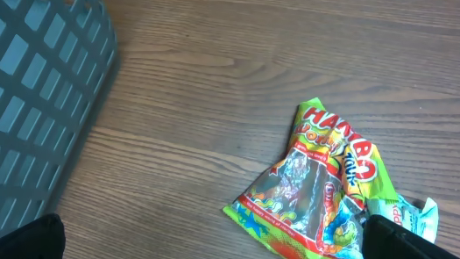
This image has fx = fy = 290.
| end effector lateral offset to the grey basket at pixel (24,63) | Left by 13 cm. |
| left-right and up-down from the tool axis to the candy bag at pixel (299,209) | Right by 8 cm; down by 11 cm. |
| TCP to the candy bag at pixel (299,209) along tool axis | 14 cm. |
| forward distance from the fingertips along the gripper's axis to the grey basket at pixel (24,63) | 13 cm. |
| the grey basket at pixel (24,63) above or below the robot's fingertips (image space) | Above. |
